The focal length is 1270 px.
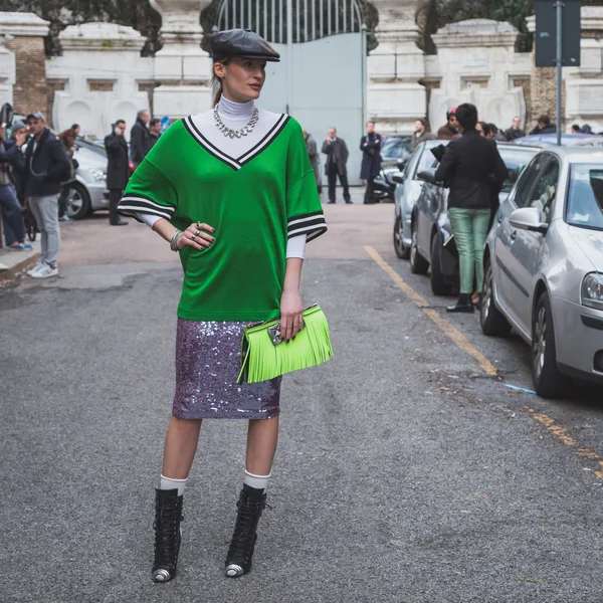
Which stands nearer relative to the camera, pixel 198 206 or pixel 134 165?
pixel 198 206

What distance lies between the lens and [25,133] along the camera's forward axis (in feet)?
55.2

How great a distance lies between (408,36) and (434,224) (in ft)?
65.8

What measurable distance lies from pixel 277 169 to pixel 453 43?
28059 mm

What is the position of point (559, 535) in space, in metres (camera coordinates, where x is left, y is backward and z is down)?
(-1.04, -5.13, 0.94)

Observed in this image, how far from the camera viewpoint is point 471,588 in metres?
4.50

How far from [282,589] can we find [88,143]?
21593 millimetres

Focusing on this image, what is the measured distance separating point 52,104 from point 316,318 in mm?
27854

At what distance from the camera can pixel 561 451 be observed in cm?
654

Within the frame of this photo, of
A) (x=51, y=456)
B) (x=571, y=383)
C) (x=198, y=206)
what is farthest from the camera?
(x=571, y=383)

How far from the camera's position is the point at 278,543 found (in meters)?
5.01

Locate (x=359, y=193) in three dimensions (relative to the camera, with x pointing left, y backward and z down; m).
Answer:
(-1.46, -32.16, -2.73)

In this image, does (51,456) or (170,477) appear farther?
(51,456)

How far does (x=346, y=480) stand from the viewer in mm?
5934

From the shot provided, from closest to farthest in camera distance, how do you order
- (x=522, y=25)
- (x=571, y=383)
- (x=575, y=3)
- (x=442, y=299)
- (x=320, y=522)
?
(x=320, y=522), (x=571, y=383), (x=442, y=299), (x=575, y=3), (x=522, y=25)

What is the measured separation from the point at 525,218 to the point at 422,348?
184cm

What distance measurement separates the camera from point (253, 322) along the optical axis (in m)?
4.52

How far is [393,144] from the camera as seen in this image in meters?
30.4

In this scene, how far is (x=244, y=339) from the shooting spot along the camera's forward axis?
14.8 feet

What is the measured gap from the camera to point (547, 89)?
31125mm

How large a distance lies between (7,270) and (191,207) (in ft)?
35.4

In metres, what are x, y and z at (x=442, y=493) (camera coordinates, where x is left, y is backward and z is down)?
(-0.64, -5.73, 0.87)

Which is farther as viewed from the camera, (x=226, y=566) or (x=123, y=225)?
(x=123, y=225)
